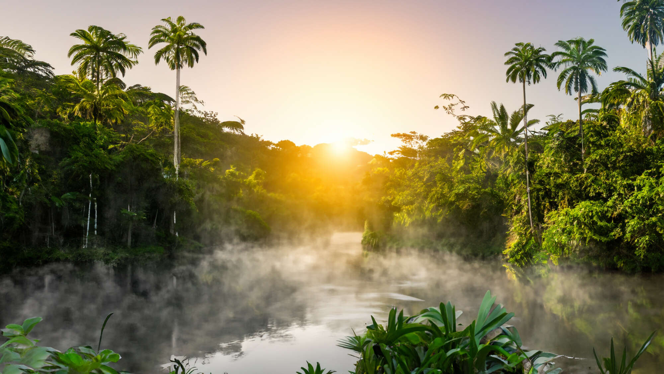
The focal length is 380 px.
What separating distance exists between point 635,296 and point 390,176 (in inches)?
867

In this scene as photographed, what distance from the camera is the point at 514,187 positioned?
20.7 metres

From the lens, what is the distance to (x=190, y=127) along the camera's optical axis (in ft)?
107

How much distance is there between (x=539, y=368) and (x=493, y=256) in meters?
24.9

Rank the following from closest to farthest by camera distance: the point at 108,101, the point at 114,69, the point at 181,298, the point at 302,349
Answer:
1. the point at 302,349
2. the point at 181,298
3. the point at 108,101
4. the point at 114,69

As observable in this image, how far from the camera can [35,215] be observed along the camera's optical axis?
717 inches

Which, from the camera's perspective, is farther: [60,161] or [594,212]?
[60,161]

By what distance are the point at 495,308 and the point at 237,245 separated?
34230 millimetres

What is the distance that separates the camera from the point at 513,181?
69.6ft

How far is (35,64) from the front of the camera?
2375 centimetres

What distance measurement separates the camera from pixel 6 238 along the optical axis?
16672mm

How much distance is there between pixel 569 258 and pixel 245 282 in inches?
632

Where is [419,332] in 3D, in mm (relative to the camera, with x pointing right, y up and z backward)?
(561, -930, -2414)

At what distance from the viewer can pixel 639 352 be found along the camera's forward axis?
6.04 feet

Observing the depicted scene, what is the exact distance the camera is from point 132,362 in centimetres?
821

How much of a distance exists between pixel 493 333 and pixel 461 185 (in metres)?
24.1

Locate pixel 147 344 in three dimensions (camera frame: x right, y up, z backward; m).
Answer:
(-4.60, -3.93, -9.40)

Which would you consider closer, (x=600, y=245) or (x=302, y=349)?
(x=302, y=349)

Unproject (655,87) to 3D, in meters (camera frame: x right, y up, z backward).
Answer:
(14.78, 4.52, -17.23)

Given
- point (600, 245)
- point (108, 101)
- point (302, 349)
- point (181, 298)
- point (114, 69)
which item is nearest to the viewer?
point (302, 349)

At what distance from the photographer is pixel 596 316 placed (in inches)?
466

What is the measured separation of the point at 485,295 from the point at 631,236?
59.1 ft

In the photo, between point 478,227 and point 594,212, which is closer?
point 594,212
